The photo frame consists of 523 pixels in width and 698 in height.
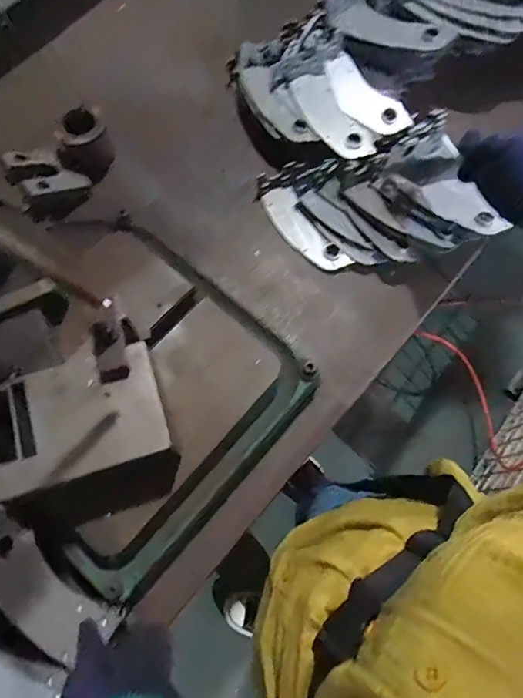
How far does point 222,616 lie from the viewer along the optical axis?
113.9cm

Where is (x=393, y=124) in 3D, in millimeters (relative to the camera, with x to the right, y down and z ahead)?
(194, -332, 704)

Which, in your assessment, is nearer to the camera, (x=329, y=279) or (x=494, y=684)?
(x=494, y=684)

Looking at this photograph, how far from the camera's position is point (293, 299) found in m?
0.67

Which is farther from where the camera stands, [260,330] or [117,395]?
[260,330]

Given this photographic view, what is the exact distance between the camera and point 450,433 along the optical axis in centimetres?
134.8

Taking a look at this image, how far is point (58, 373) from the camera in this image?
472mm

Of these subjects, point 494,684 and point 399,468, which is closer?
point 494,684

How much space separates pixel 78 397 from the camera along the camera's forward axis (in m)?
0.47

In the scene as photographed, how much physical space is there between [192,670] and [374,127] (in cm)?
118.8

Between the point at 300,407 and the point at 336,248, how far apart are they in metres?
0.25

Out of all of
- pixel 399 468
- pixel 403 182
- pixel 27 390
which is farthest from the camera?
pixel 399 468

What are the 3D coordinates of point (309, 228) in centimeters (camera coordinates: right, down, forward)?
(7.0, -17.8, 69.4)

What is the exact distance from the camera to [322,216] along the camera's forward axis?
2.267 feet

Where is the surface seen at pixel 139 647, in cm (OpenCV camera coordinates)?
(-13.4, 32.8, 49.7)

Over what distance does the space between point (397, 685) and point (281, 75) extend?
2.526 feet

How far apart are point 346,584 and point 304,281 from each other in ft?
1.44

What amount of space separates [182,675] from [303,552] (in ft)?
2.95

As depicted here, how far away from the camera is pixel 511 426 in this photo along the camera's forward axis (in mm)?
1196

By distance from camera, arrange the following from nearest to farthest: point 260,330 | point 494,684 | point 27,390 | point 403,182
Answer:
point 494,684, point 27,390, point 260,330, point 403,182

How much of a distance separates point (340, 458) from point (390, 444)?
154 mm

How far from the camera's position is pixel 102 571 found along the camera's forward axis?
1.633 ft

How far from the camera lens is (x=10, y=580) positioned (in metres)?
0.46
